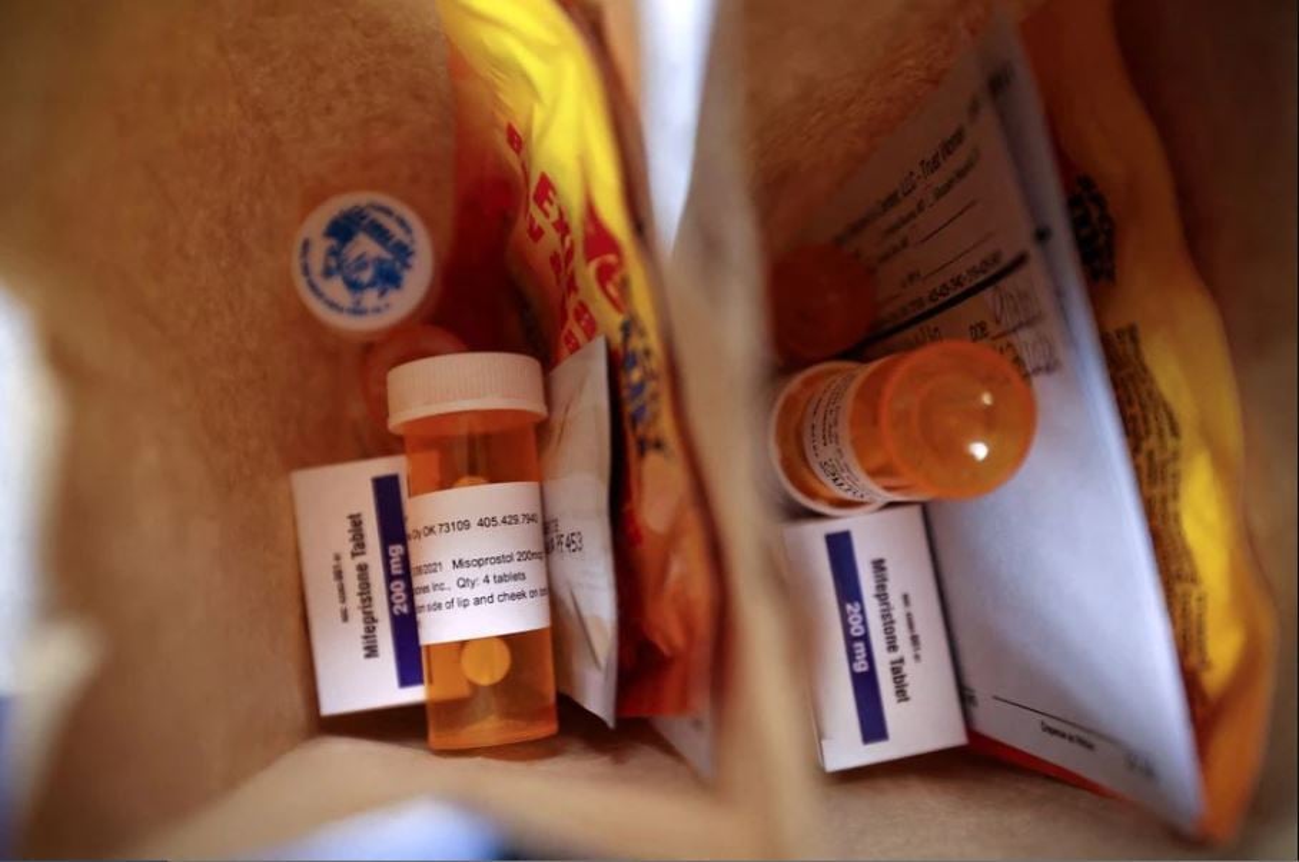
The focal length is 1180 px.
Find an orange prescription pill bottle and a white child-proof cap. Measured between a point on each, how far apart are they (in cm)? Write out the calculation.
Orange prescription pill bottle: at (477, 545), depth ~ 23.6 cm
White child-proof cap: at (464, 386), depth ~ 24.3 cm
Gap in the image plane ~ 3.2 cm
Depth gap = 24.3 - 23.6 = 0.7 cm
Total distance = sqrt(gap in the image plane**2 + depth gap**2) = sqrt(3.2**2 + 0.7**2) = 3.3 cm
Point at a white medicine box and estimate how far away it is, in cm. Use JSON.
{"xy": [874, 638], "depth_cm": 25.3}
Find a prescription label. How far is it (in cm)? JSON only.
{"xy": [478, 562], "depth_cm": 23.5}
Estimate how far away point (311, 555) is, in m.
0.267
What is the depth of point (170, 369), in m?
0.235
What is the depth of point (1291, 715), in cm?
19.3
